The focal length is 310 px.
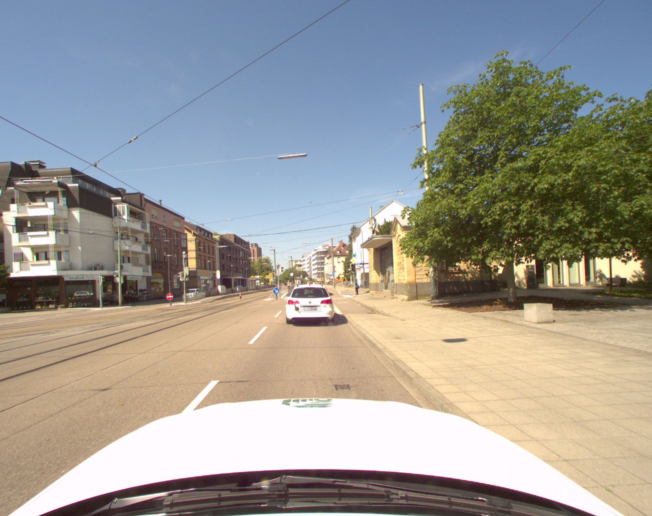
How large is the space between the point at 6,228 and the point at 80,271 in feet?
29.5

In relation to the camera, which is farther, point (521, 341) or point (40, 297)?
point (40, 297)

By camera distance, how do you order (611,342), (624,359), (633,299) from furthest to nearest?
(633,299)
(611,342)
(624,359)

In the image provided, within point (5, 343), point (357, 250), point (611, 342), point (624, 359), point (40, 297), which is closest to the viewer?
point (624, 359)

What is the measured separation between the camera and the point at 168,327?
11.5 meters

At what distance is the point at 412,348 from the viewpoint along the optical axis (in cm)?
652

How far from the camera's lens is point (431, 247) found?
1248 cm

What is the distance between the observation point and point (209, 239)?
68337 mm

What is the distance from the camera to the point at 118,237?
36087 mm

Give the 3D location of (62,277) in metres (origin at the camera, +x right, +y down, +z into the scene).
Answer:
(-26.68, 1.92, 29.18)

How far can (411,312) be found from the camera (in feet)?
42.8

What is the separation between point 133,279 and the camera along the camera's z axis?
3559cm

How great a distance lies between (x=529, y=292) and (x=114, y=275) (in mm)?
36144

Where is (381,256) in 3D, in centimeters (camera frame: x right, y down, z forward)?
(490, -10, 2870)

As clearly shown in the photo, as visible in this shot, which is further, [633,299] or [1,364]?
[633,299]

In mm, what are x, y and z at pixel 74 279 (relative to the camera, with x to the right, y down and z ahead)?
(-24826, 2116, 28523)

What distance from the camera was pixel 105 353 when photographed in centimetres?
710

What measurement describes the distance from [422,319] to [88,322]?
53.6 ft

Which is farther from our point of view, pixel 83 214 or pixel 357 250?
pixel 357 250

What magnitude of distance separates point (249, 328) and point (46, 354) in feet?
17.9

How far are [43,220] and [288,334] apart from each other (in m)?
34.9

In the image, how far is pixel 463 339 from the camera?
7.11m

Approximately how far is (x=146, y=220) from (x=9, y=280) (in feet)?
50.2
